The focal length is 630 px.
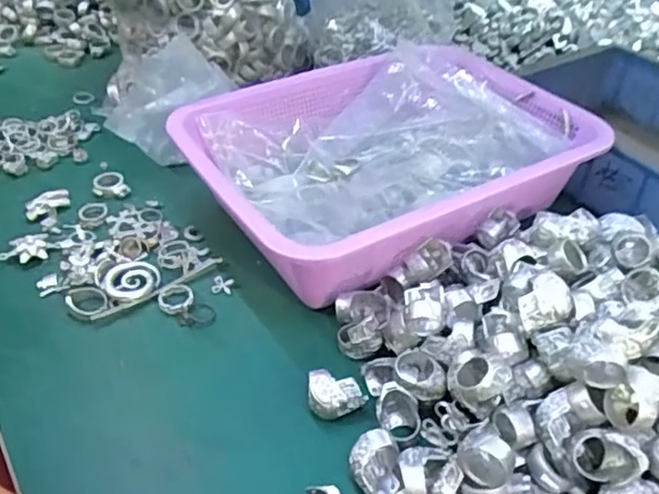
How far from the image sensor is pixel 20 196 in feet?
1.731

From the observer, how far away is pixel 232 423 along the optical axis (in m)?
0.377

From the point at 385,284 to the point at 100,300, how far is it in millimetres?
201

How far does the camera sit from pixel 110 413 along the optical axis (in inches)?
14.98

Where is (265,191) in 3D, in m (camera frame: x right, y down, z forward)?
(-0.050, -0.044, 0.487)

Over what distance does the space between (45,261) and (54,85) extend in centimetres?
29.4

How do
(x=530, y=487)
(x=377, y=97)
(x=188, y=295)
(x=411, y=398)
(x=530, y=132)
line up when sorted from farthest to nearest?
(x=377, y=97), (x=530, y=132), (x=188, y=295), (x=411, y=398), (x=530, y=487)

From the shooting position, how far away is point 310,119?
553 mm

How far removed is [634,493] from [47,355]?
34.9 centimetres

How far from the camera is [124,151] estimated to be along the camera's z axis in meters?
0.566

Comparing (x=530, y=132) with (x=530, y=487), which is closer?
(x=530, y=487)

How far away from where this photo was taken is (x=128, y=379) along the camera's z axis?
1.296 feet

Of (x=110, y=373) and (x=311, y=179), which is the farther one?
(x=311, y=179)

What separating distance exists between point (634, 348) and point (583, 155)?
189 mm

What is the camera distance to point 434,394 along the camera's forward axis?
14.21 inches

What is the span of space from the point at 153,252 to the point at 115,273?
0.036 meters

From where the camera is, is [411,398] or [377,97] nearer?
[411,398]

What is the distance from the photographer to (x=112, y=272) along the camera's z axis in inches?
17.87

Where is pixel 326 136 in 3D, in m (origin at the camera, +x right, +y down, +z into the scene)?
(-0.003, -0.094, 0.534)

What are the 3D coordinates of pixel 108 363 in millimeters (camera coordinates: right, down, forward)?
(-142, 75, 402)

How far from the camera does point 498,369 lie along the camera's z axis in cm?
33.0

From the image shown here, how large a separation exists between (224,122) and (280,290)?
14.9 centimetres

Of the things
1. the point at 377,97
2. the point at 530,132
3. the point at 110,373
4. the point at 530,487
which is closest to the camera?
the point at 530,487
